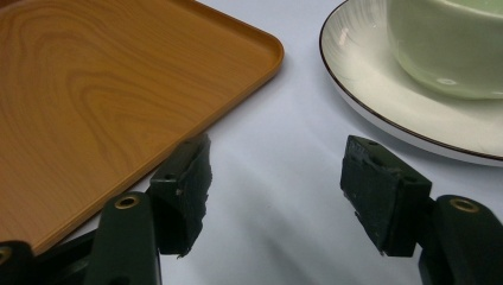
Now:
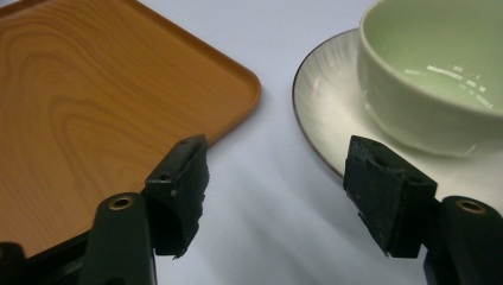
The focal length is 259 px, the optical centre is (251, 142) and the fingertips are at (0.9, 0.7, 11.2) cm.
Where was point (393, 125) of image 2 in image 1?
[431, 71]
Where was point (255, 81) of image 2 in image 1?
[277, 44]
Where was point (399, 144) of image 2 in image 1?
[435, 93]
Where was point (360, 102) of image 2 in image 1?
[389, 56]
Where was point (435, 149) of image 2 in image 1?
[477, 92]
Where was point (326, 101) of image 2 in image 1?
[351, 59]
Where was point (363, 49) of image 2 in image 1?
out of view
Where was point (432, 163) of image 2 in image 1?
[472, 109]
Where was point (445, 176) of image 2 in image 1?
[486, 121]
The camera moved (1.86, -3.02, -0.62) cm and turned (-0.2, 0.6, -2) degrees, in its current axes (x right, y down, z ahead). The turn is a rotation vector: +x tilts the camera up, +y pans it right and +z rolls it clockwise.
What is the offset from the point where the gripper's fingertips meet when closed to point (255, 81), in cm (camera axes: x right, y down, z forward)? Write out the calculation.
Match in image 1: (277, 44)
Lens distortion: small
Corrected for the turn = (277, 44) rotated by (0.2, -0.6, 2) degrees = (278, 44)
Disparity in y = 44 - 81 = -37 px
Pixels from centre = 44 - 142 = -98 px
Depth = (focal length * move down - pixels from centre * move ahead) / disparity = (259 * (-3.02) - (-98) * (-0.62)) / (-37) = (-782.18 - 60.76) / (-37) = -842.94 / (-37) = 22.8 cm
Right of the camera = (x - centre x) * depth / focal length = (255 - 251) * 22.8 / 259 = 0.4 cm
Down from the camera = (y - centre y) * depth / focal length = (81 - 142) * 22.8 / 259 = -5.4 cm
Offset = (right, down, depth) - fingertips = (0.4, -5.4, 22.8) - (0.9, 0.7, 11.2) = (-0.5, -6.1, 11.6) cm
Between the fingers? no
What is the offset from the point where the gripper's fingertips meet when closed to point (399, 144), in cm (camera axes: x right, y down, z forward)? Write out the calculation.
Match in image 1: (435, 93)
Lens distortion: small
Corrected for the turn = (435, 93) rotated by (0.2, -0.6, 2) degrees = (433, 99)
Disparity in y = 99 - 144 = -45 px
Pixels from centre = 99 - 142 = -43 px
Depth = (focal length * move down - pixels from centre * move ahead) / disparity = (259 * (-3.02) - (-43) * (-0.62)) / (-45) = (-782.18 - 26.66) / (-45) = -808.84 / (-45) = 18.0 cm
Right of the camera = (x - centre x) * depth / focal length = (399 - 251) * 18.0 / 259 = 10.3 cm
Down from the camera = (y - centre y) * depth / focal length = (144 - 142) * 18.0 / 259 = 0.1 cm
Offset = (right, down, depth) - fingertips = (10.3, 0.1, 18.0) - (0.9, 0.7, 11.2) = (9.4, -0.6, 6.8) cm
Between the fingers? no
